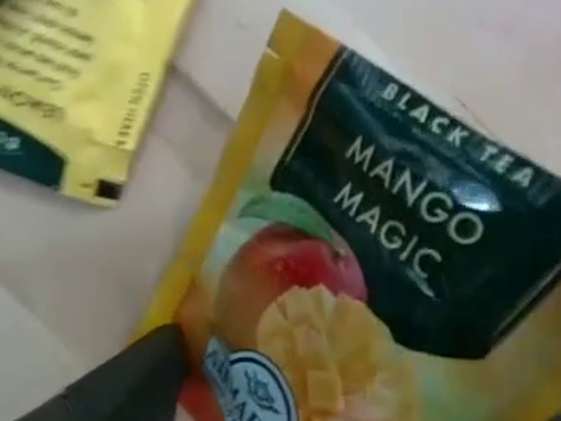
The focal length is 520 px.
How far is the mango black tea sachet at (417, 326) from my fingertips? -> approx. 2.0 in
